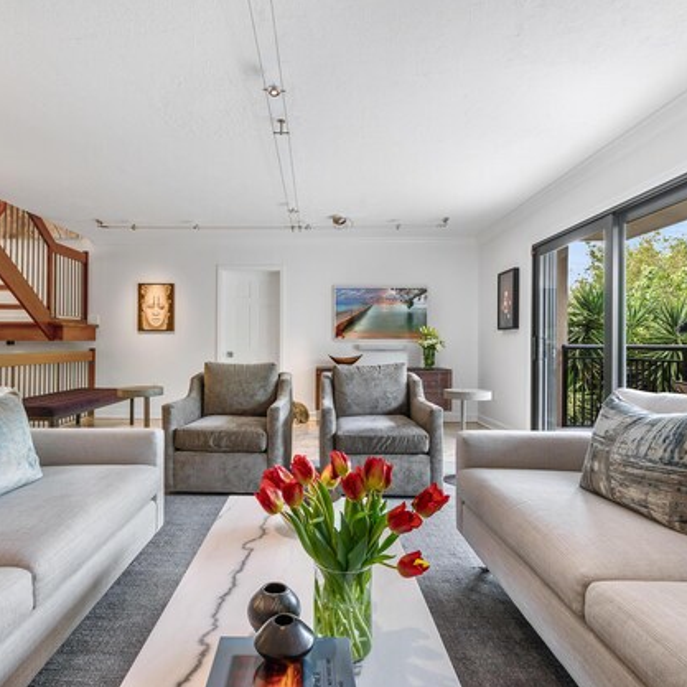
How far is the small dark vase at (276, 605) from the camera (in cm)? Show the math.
Endpoints: (247, 615), (298, 597)
Actual span ≈ 11.3 cm
Apparent span = √((298 - 247)² + (615 - 597)²) = 54 px
Focal length ≈ 490 px
Distance = focal length × actual span / apparent span = 490 × 11.3 / 54 = 102.5 cm
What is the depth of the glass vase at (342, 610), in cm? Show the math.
Endpoints: (357, 571), (357, 665)
Actual span ≈ 20.1 cm
Apparent span = 665 - 571 = 94 px
Distance = focal length × actual span / apparent span = 490 × 20.1 / 94 = 104.8 cm
